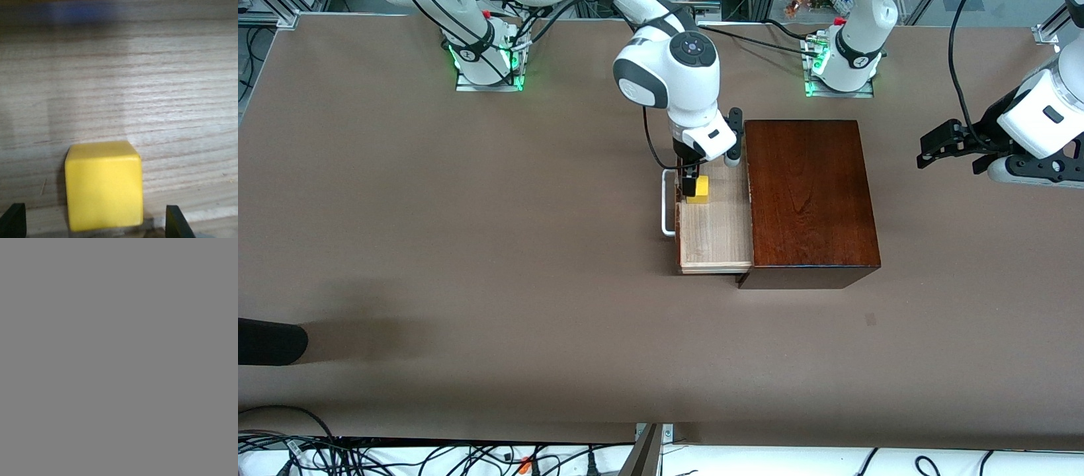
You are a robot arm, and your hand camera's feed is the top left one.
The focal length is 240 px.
finger-to-block at <103, 183> gap:
3 centimeters
